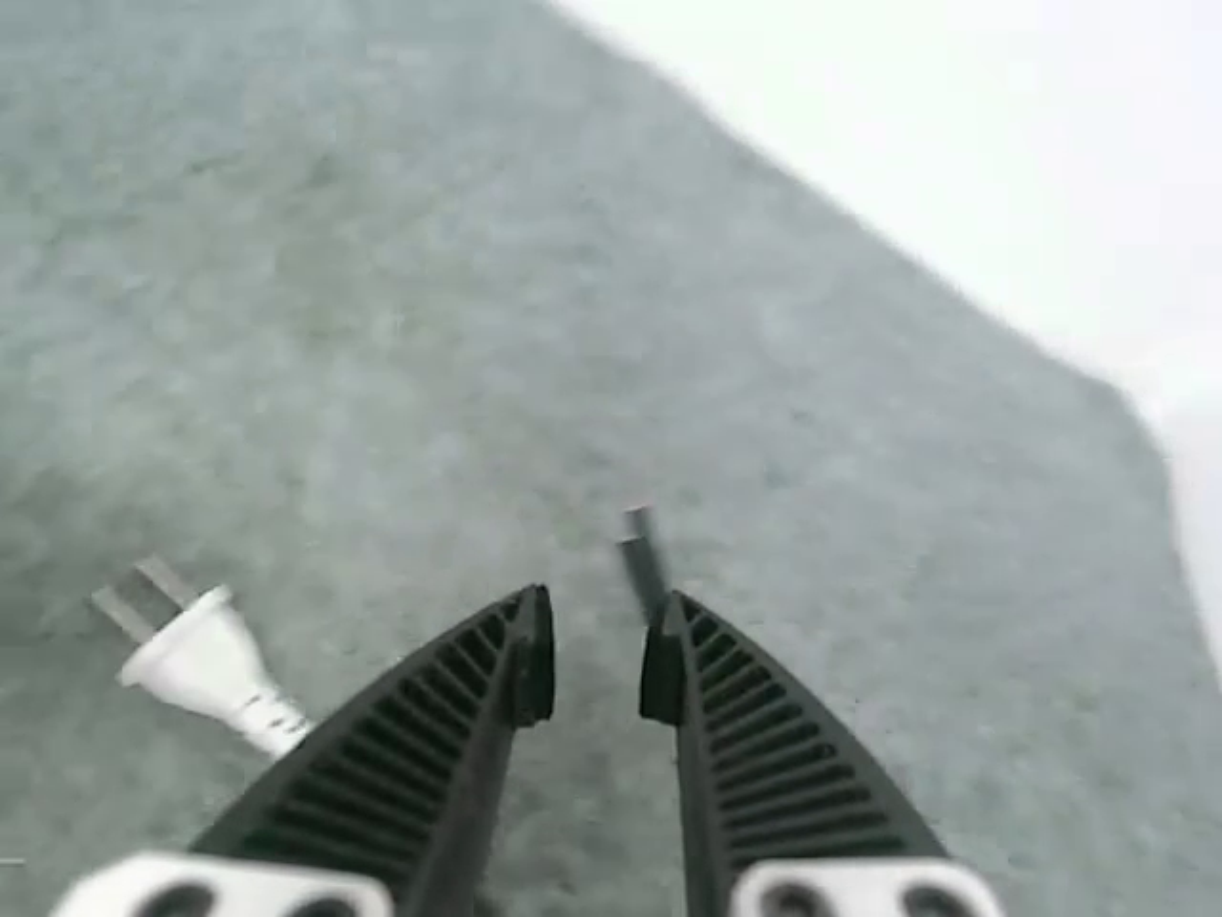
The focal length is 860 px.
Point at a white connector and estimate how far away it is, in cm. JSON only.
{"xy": [197, 663], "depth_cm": 18.7}
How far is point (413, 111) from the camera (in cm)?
32.1
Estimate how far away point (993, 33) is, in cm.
41.4
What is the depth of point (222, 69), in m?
0.280
